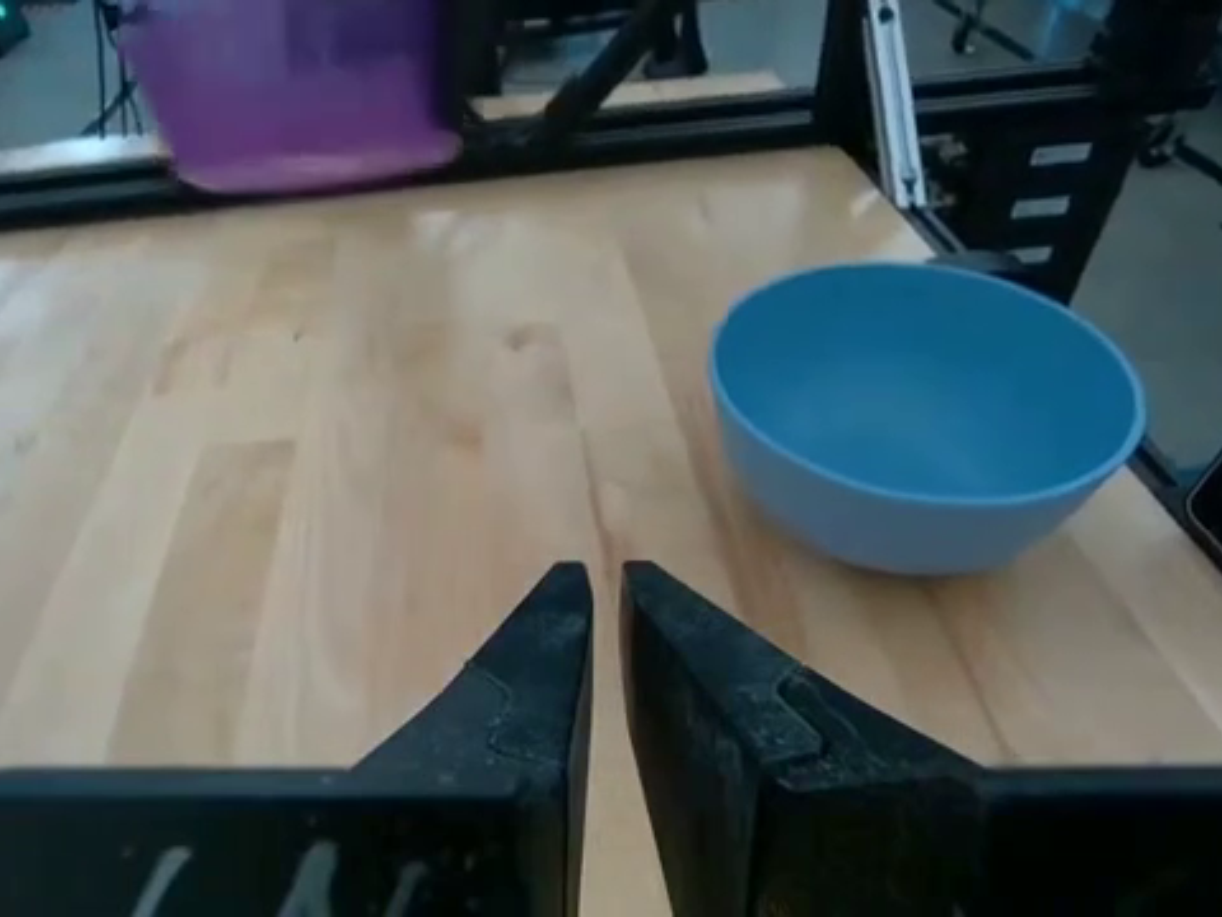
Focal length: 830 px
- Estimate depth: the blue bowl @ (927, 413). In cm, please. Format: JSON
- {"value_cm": 35.6}
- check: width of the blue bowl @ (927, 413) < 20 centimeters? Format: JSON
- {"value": true}
